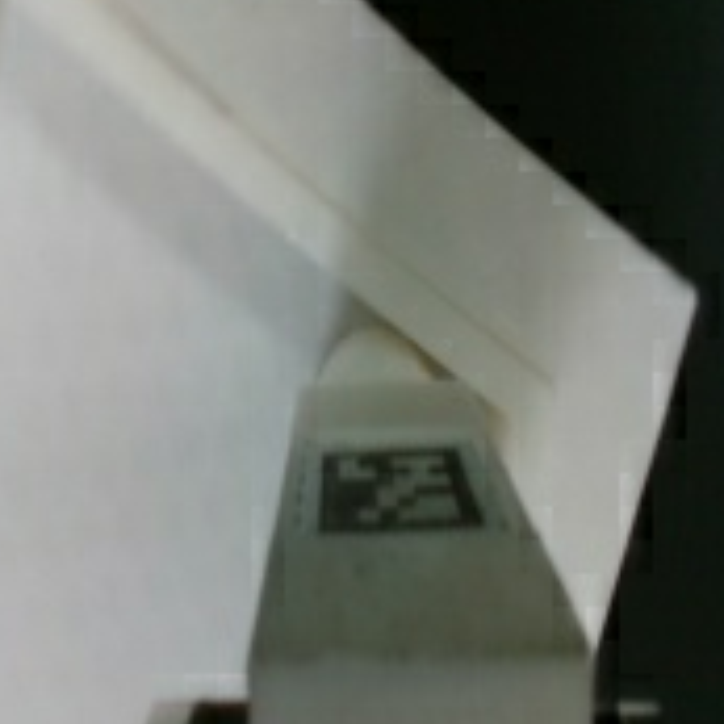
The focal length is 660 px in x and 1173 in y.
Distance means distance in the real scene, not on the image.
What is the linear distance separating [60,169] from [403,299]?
0.263ft

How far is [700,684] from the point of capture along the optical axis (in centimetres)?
16.1

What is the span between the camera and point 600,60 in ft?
0.49

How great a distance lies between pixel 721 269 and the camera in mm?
153

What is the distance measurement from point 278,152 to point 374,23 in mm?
22

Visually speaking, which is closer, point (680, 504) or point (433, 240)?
point (433, 240)

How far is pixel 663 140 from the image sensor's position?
0.15 m

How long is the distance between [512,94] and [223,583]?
0.09m

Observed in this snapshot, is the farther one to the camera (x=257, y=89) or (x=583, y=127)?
(x=583, y=127)

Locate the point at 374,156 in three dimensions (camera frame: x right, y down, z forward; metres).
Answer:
(0.002, -0.022, 0.124)

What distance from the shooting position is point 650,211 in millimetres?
152

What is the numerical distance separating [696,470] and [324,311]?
90mm

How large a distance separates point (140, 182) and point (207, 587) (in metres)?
0.06

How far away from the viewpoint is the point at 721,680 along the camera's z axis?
161mm

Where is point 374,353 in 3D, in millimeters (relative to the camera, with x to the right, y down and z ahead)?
(3, -1, 137)

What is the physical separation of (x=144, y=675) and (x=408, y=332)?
82 millimetres

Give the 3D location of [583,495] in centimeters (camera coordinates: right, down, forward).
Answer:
(4.3, 1.5, 12.9)

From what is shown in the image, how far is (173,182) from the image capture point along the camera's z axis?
5.85 inches

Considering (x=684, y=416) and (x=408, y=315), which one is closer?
(x=408, y=315)

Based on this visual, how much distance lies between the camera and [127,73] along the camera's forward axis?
12.4 centimetres

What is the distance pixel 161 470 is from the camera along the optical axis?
0.15 metres
